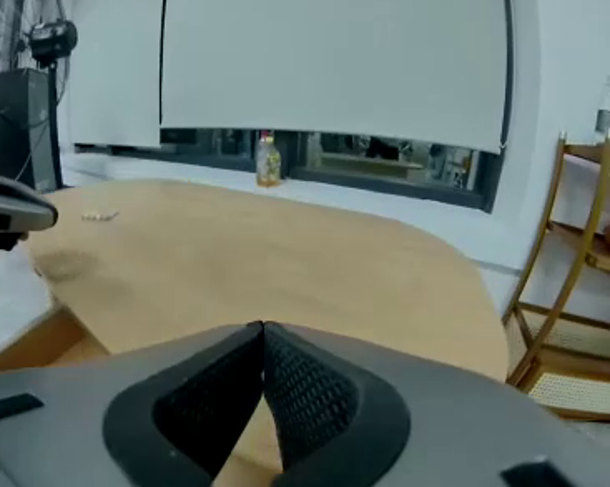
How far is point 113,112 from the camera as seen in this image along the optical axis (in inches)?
55.86

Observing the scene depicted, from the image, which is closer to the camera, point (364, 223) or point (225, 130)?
point (364, 223)

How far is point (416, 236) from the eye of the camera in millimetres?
457

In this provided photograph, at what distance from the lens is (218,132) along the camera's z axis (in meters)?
1.206

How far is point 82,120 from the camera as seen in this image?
1642mm

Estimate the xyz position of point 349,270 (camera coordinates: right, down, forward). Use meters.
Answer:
(0.059, 0.035, 0.334)

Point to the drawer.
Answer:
[19, 348]

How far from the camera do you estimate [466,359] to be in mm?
204

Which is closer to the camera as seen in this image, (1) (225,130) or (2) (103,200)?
(2) (103,200)

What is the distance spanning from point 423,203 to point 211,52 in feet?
4.026

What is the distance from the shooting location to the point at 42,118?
3.035 feet

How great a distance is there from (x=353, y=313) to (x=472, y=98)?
0.915 meters

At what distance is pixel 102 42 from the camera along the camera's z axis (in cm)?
122.9

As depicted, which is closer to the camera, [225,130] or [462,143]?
[462,143]

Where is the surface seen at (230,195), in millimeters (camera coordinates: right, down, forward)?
(-192, -122, 617)

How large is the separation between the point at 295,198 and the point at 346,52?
0.612 meters

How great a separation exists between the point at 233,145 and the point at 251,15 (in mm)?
659

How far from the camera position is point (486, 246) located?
728 millimetres
